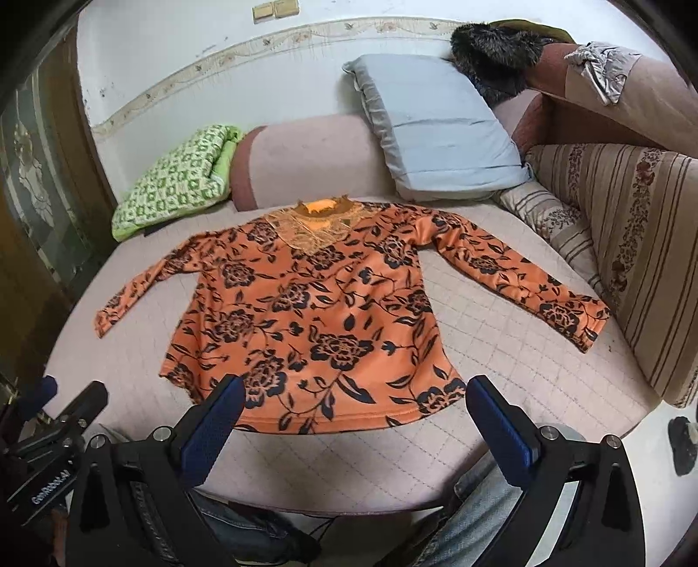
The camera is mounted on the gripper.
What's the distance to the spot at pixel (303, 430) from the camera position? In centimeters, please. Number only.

28.6

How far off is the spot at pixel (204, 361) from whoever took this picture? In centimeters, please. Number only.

35.7

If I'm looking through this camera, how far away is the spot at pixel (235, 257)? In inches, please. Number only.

21.3

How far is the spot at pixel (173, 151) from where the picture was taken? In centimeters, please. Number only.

78.0

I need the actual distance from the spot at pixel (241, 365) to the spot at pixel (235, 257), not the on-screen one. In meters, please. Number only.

0.281

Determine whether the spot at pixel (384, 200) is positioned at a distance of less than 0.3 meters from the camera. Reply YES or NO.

NO

